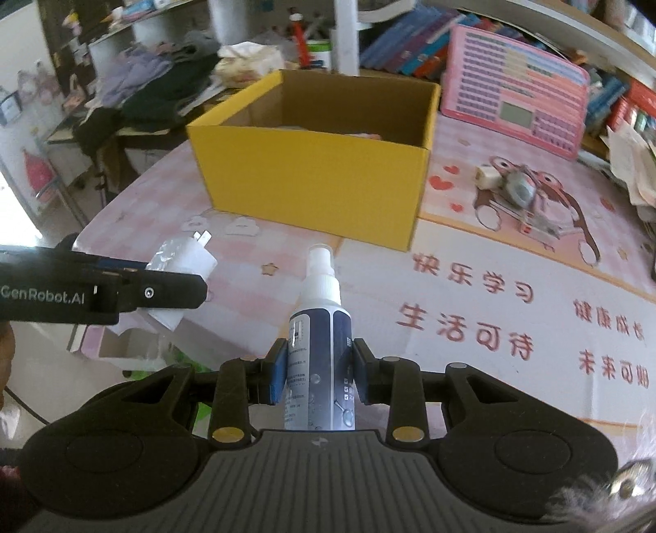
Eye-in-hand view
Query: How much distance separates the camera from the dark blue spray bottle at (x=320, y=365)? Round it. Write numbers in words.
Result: five inches
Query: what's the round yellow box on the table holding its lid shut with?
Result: the box is rectangular and open
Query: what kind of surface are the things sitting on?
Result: they're on a desk covered with a pink checked mat that has cartoon pictures and chinese writing.
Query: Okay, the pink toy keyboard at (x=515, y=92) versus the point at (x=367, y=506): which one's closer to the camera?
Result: the point at (x=367, y=506)
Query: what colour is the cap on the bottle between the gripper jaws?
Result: white
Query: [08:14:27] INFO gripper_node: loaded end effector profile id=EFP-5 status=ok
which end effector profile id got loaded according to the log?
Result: EFP-5
